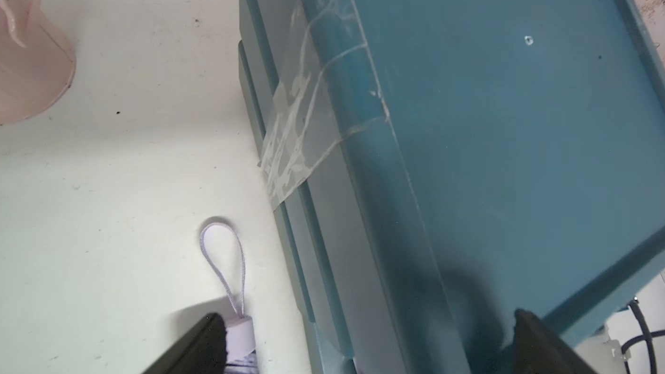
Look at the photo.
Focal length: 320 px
Operator: Find the left/right offset of the pink bucket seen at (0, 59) relative to the tips of the gripper.
A) 9 inches right B) 9 inches left
Robot: B) 9 inches left
Operator: Hand frame: the pink bucket's up/down offset from the tool axis?
A) 2 inches up B) 2 inches down
Robot: A) 2 inches up
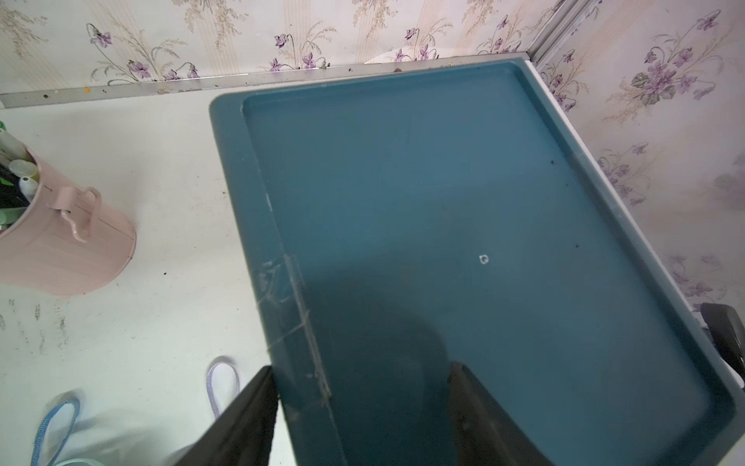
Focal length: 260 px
Operator: Find the left/right offset of the hard handle seen at (68, 193) relative to the tips of the gripper.
A) 9 inches right B) 9 inches left
Robot: B) 9 inches left
